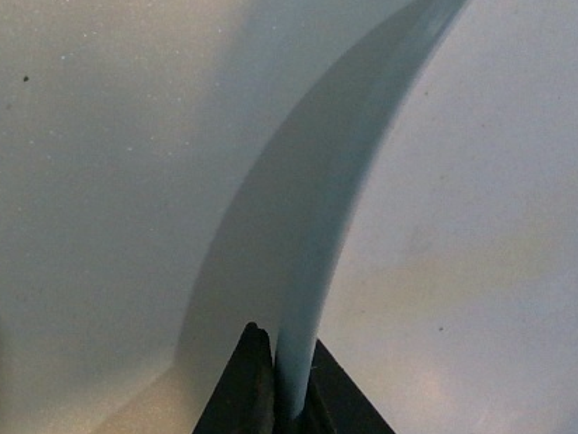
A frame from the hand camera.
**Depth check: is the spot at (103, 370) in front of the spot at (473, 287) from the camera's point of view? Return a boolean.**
True

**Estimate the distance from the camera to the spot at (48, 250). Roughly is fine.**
~4 inches

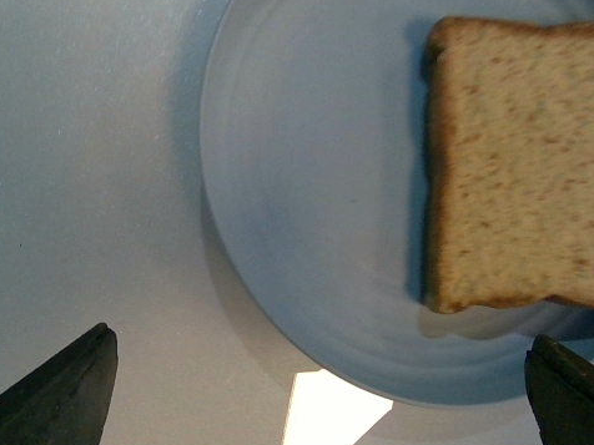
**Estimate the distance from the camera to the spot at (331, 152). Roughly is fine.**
~8 inches

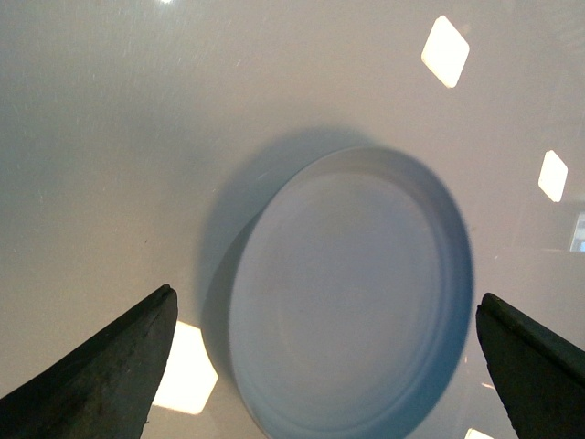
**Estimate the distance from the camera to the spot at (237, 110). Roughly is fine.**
~8 inches

